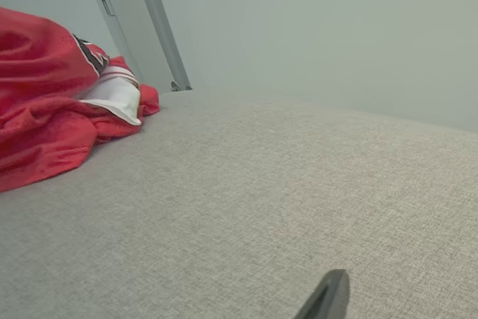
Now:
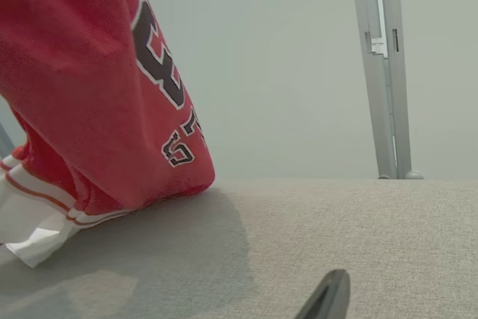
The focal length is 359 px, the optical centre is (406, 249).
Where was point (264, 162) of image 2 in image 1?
[401, 105]
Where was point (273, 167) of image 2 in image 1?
[409, 113]
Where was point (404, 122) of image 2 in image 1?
out of view
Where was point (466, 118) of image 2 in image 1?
out of view
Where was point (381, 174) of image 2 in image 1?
out of view
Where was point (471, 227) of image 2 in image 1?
out of view
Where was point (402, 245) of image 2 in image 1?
out of view
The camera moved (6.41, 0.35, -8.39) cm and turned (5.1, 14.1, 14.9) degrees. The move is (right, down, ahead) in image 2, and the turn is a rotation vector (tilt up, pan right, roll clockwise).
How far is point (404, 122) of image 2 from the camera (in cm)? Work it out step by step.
Match in image 1: out of view, so can't triangulate
Depth ≈ 69.9 cm
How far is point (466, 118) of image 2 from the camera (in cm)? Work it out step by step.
Match in image 1: out of view, so can't triangulate
Depth ≈ 68.0 cm
